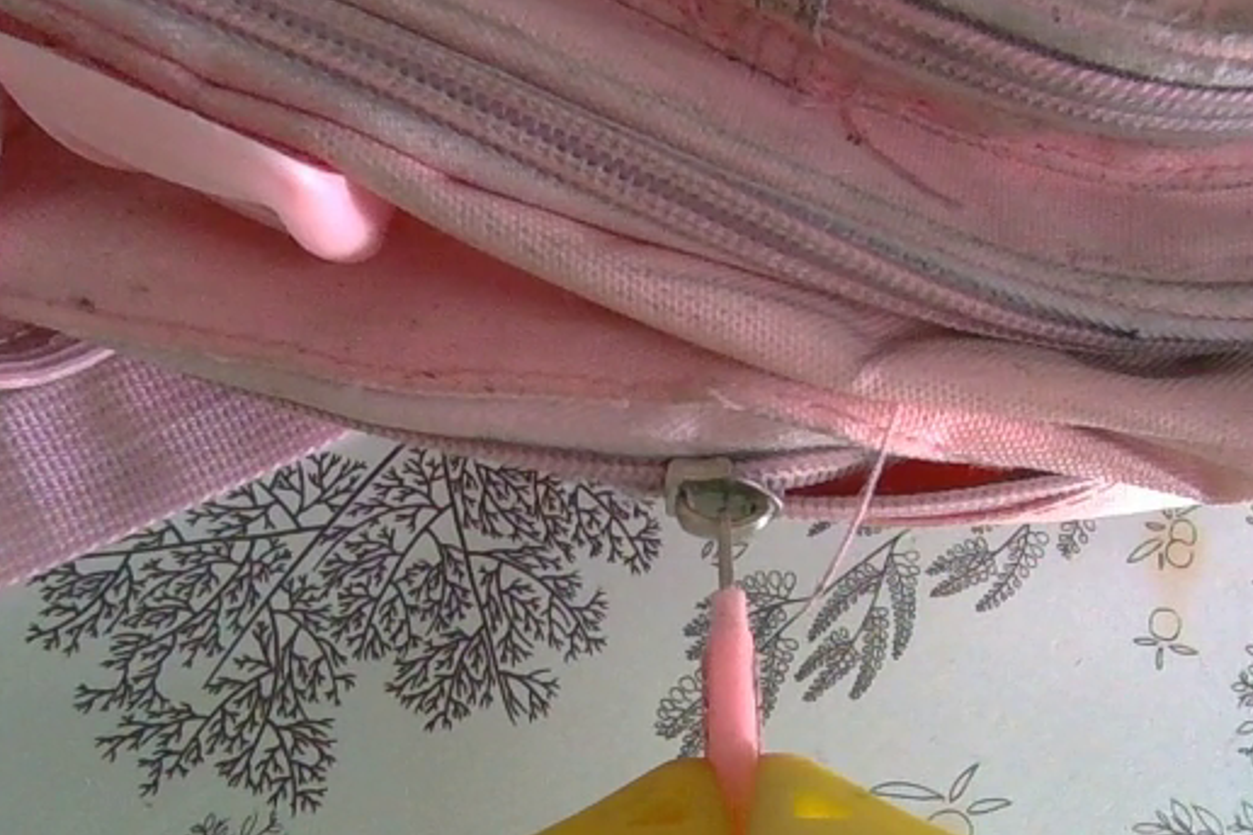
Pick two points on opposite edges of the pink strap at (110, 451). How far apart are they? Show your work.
True span ≈ 2.2 cm
Endpoints: (78, 375), (142, 525)
Span in the image = √((142 − 78)² + (525 − 375)²) = 163 px
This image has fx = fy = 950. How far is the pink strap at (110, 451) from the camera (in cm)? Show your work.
Depth = focal length × true span / span in the image = 950 × 2.2 / 163 = 12.8 cm
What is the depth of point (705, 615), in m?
0.144
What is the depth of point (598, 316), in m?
0.102
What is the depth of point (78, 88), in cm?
8.6
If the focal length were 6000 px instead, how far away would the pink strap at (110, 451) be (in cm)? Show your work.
Depth = focal length × true span / span in the image = 6000 × 2.2 / 163 = 81.0 cm
